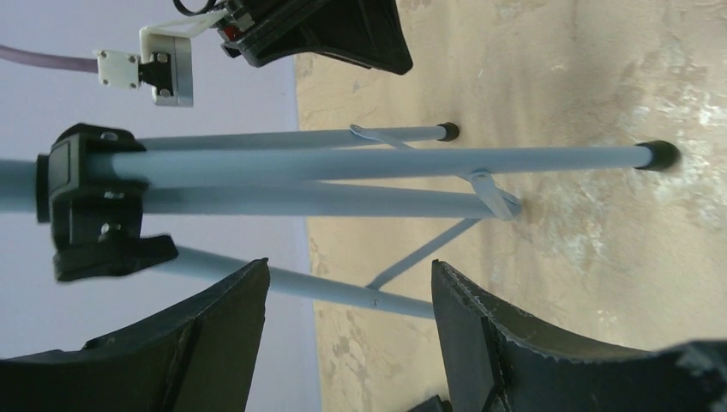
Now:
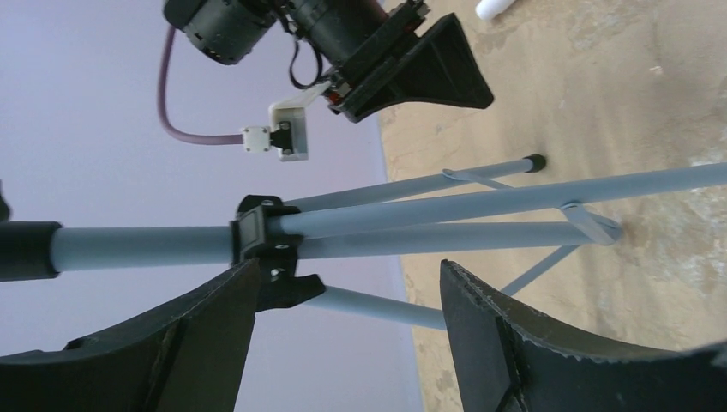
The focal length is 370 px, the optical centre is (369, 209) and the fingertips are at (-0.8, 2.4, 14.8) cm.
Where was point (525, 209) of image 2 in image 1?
[431, 173]
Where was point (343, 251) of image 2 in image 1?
[208, 207]
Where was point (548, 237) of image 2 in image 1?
[452, 208]
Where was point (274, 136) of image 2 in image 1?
[145, 68]
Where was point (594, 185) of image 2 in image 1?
[503, 156]
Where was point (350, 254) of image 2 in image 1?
[218, 212]
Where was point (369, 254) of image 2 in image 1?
[248, 213]
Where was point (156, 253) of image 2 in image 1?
out of view
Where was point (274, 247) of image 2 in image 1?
[102, 195]
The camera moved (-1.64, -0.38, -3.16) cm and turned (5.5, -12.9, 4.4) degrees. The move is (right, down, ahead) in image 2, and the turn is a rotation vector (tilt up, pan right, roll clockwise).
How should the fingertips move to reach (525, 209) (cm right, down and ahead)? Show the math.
In image 1: (431, 173)
Lens distortion: small, but the shift is too small to rely on once the turn is undone
Depth ≈ 19.4 cm
Right of the camera = (x - centre x) × depth / focal length = (525 - 369) × 19.4 / 370 = 8.2 cm
Down from the camera = (y - centre y) × depth / focal length = (209 - 209) × 19.4 / 370 = 0.0 cm
Offset = (right, down, depth) - fingertips = (8.2, 0.0, 19.4) - (-0.8, 2.4, 14.8) = (9.0, -2.4, 4.6) cm
If I closed now, would that point be between the fingertips? no
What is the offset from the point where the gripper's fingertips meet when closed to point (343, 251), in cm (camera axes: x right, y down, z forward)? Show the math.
In image 1: (208, 207)
Lens distortion: small
Without the rotation = (208, 207) rotated by (-5.5, 12.9, -4.4) degrees = (301, 250)
Parallax in x = 301 - 343 = -42 px
Pixels from centre = 301 - 369 = -68 px
Depth = (focal length × move right - pixels from centre × move ahead) / parallax = (370 × (-1.64) - (-68) × (-3.16)) / (-42) = (-606.8 - 214.88) / (-42) = -821.68 / (-42) = 19.6 cm
Right of the camera = (x - centre x) × depth / focal length = (343 - 369) × 19.6 / 370 = -1.4 cm
Down from the camera = (y - centre y) × depth / focal length = (251 - 209) × 19.6 / 370 = 2.2 cm
Offset = (right, down, depth) - fingertips = (-1.4, 2.2, 19.6) - (-0.8, 2.4, 14.8) = (-0.6, -0.2, 4.8) cm
If I closed now, would that point be between the fingertips? no
